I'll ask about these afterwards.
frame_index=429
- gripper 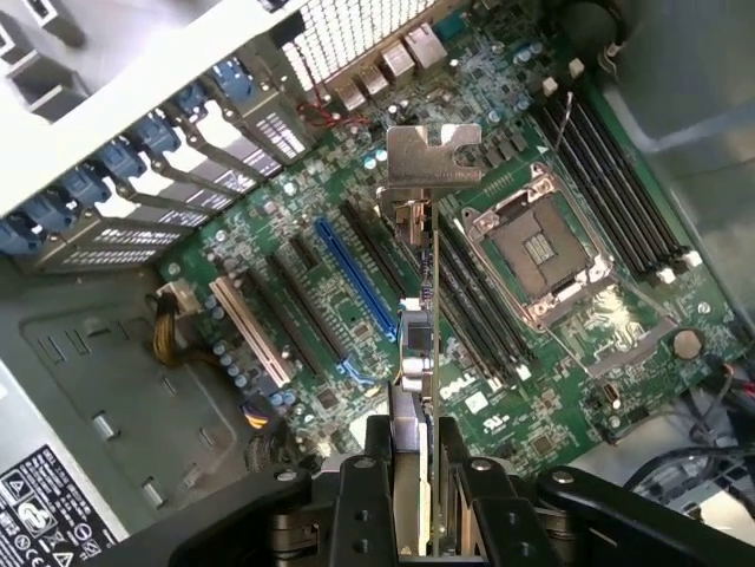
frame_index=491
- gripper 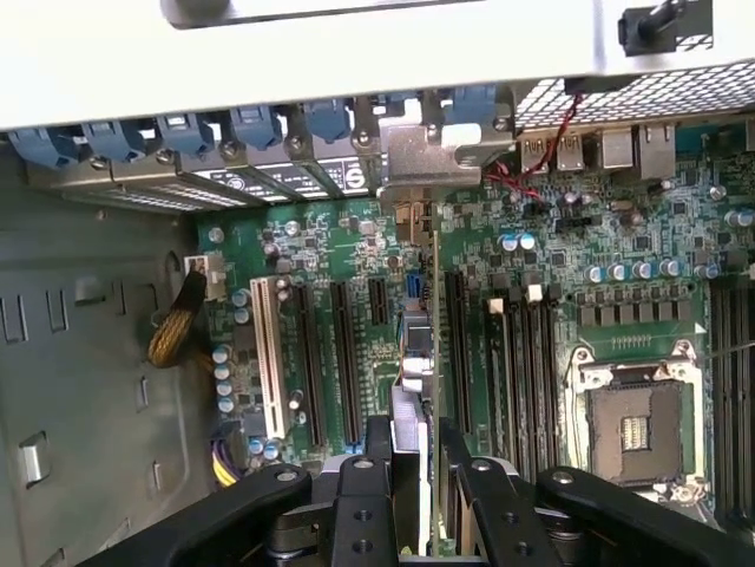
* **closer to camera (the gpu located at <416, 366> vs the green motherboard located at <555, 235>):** the gpu
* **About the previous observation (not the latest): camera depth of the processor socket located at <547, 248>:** 31.8 centimetres
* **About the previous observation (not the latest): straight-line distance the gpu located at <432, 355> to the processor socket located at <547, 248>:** 20.7 centimetres
